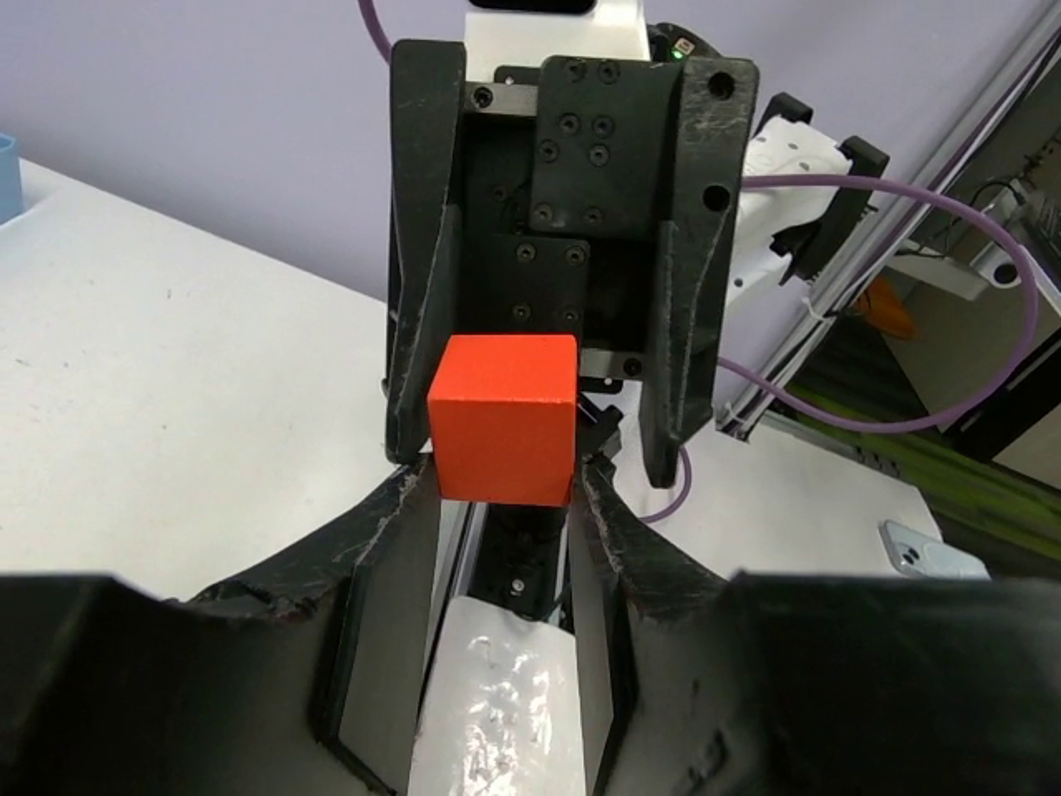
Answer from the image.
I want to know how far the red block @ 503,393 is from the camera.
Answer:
It's roughly 13 cm from the lens.
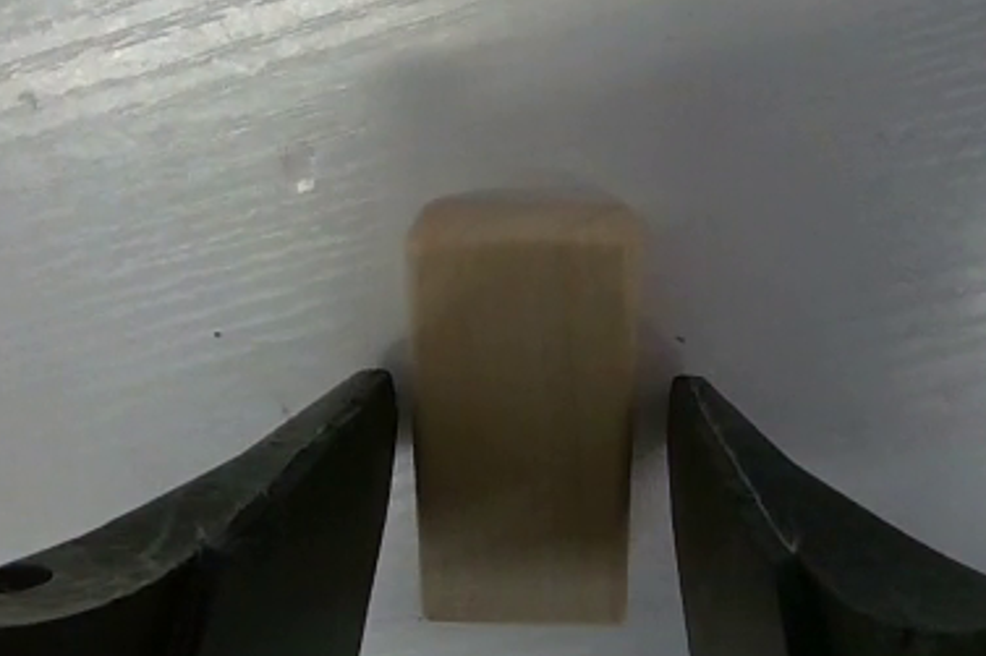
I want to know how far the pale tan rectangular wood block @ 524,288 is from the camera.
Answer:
It's roughly 13 cm from the lens.
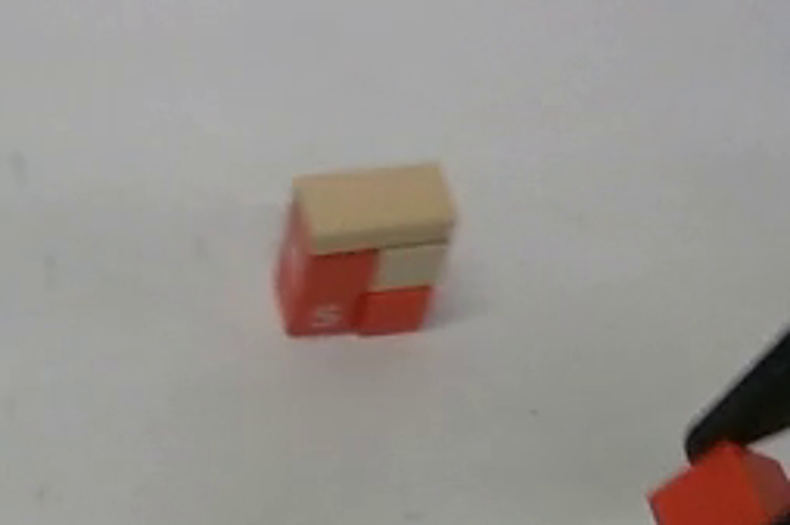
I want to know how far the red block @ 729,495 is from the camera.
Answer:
It's roughly 30 cm from the lens.
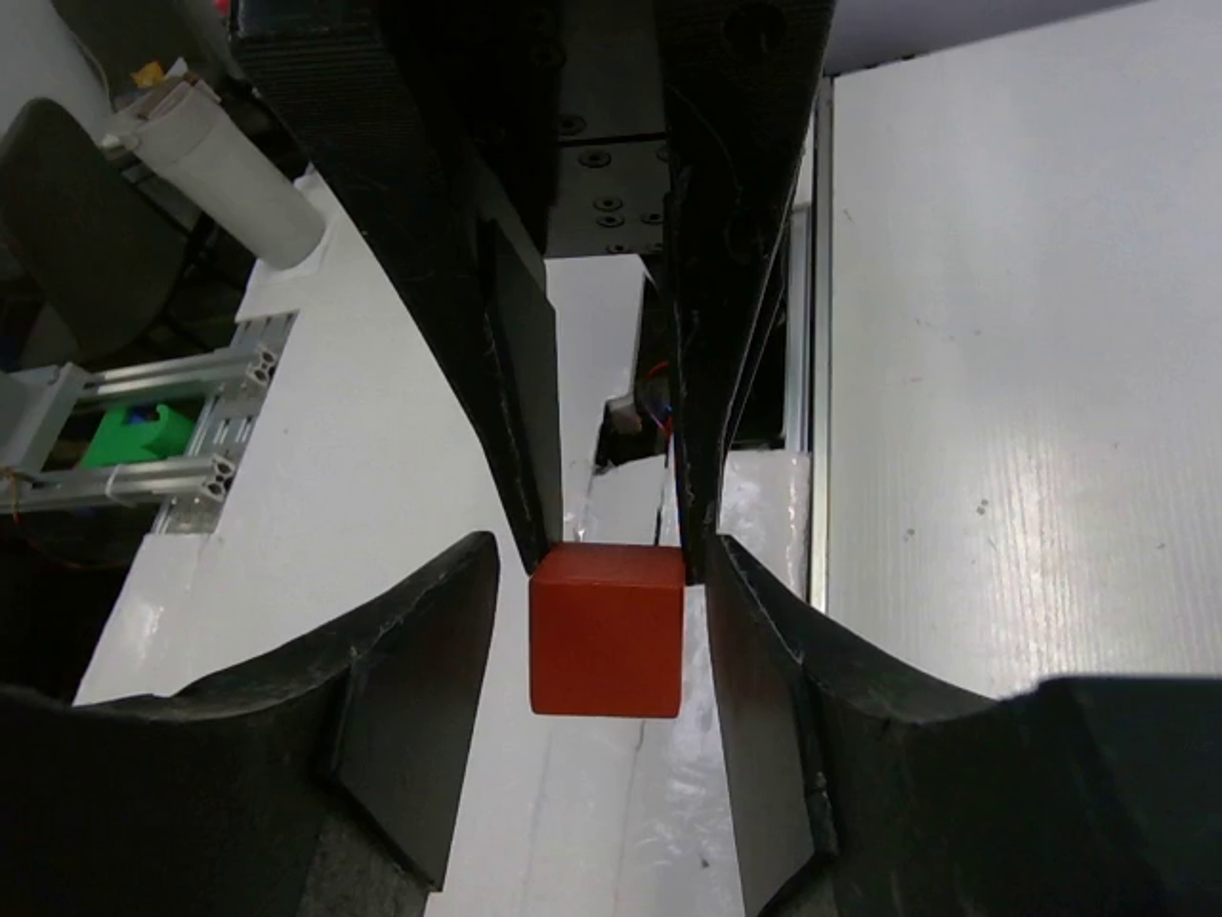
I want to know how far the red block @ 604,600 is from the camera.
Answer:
It's roughly 14 cm from the lens.
